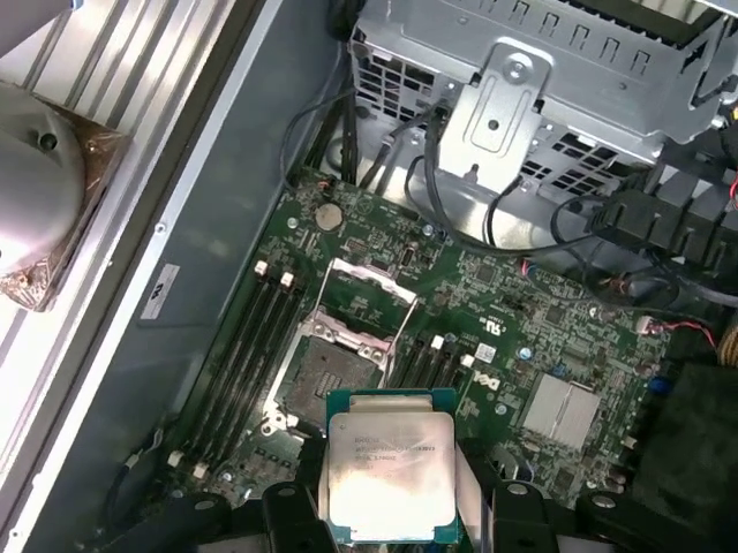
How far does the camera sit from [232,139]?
0.727 ft

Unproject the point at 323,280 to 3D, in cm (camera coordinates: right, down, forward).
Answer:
(-3.1, -0.1, 33.8)

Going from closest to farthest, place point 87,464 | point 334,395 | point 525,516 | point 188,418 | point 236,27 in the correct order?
point 525,516 < point 334,395 < point 236,27 < point 87,464 < point 188,418

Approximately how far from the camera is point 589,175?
1.011 ft

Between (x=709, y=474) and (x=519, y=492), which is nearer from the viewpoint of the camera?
(x=519, y=492)

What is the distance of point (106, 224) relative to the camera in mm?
372

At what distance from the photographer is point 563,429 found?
318mm

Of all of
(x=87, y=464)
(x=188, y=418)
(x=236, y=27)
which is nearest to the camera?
(x=236, y=27)

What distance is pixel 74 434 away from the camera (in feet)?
0.615

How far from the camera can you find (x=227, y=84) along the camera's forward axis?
0.643 feet

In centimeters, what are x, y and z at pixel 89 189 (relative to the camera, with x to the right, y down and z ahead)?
(-22.1, -7.4, 36.2)

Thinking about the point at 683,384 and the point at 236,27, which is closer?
the point at 236,27

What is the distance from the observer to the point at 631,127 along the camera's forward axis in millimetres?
260

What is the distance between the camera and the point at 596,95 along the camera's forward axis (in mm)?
262

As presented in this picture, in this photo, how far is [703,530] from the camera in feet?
0.779

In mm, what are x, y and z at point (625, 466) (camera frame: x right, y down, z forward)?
(186, 132, 324)

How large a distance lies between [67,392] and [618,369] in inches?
13.36

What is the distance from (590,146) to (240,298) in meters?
0.256

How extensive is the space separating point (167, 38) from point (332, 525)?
397mm

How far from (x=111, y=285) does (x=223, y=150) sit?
7.9 centimetres

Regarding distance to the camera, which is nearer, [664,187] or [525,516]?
[525,516]

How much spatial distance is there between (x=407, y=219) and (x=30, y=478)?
0.262 metres

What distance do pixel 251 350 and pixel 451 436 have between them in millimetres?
211
